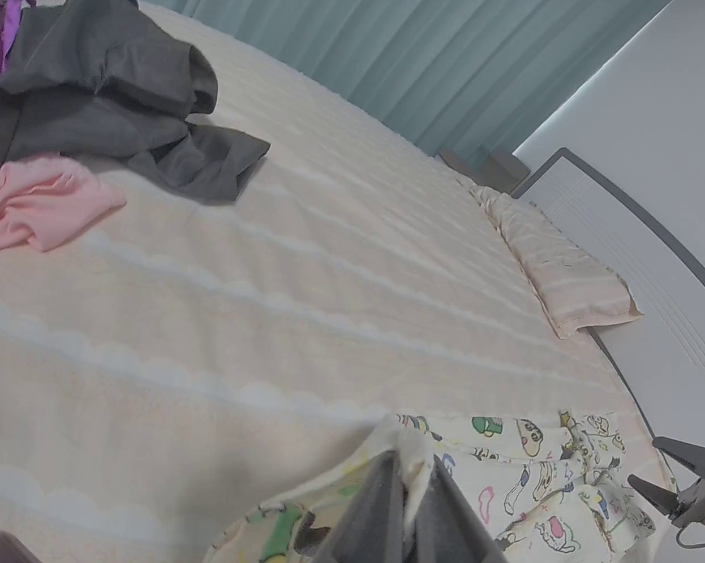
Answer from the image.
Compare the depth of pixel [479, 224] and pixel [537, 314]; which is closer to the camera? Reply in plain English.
Going with pixel [537, 314].

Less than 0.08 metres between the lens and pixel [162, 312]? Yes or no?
No.

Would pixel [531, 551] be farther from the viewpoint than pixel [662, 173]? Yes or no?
No.

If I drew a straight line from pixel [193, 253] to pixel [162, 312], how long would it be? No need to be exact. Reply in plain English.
That's roughly 0.06 metres.

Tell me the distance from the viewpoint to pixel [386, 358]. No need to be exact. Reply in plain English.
Looks like 0.25 metres.

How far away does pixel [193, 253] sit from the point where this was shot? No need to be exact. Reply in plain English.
0.21 metres from the camera.

